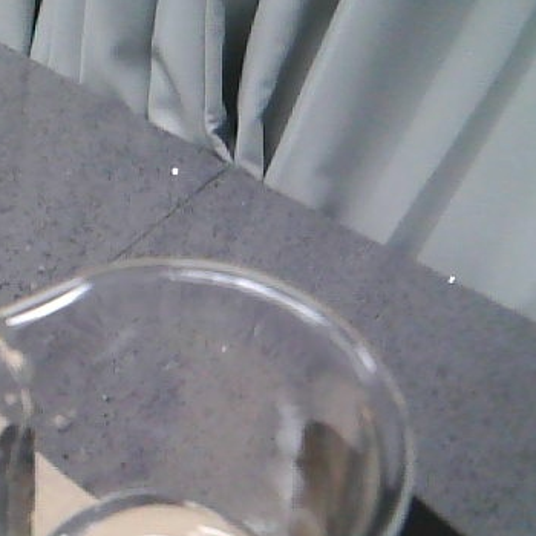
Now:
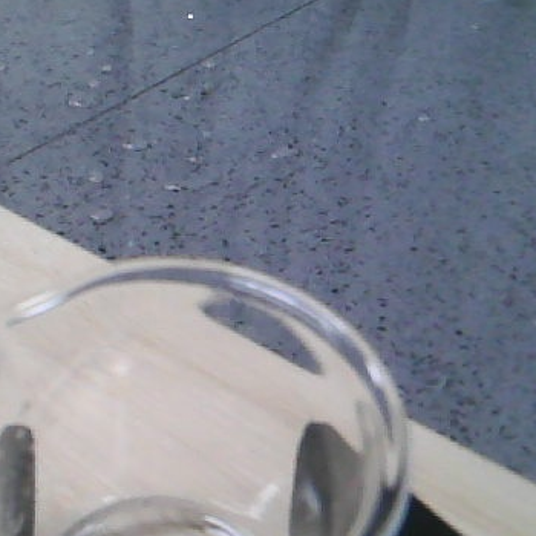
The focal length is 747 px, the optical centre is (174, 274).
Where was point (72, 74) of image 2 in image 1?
[16, 272]
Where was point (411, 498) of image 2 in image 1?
on the gripper
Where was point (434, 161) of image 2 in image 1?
hidden
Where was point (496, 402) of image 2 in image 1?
out of view
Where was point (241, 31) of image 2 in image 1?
[138, 230]
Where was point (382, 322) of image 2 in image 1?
hidden
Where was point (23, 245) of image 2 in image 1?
hidden
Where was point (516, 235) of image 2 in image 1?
hidden
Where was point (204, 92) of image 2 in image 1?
hidden
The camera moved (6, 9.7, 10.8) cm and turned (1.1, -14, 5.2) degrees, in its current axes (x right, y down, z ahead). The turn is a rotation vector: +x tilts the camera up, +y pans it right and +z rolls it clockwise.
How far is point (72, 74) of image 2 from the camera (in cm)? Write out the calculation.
In image 1: (16, 272)
Lens distortion: small
Without the rotation = (16, 272) rotated by (-1.1, 14, -5.2) degrees = (202, 292)
Disparity in y = 292 - 74 = 218 px
Pixels from centre = 292 - 274 = 18 px
Depth = (focal length * move down - pixels from centre * move ahead) / disparity = (747 * 9.7 - 18 * 10.8) / 218 = (7245.9 - 194.4) / 218 = 7051.5 / 218 = 32.3 cm
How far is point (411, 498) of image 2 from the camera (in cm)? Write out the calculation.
In image 1: it moves with the camera, so can't triangulate
Depth by eye ≈ 9.3 cm
